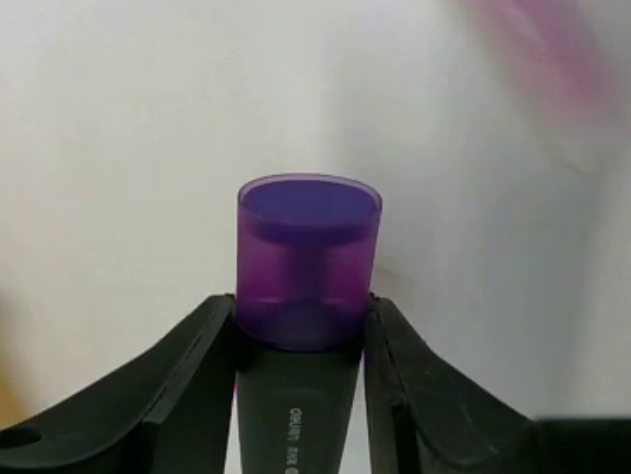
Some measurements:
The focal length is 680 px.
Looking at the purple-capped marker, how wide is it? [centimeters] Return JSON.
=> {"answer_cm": 2.6}
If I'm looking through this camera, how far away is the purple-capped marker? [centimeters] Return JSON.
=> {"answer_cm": 12.4}
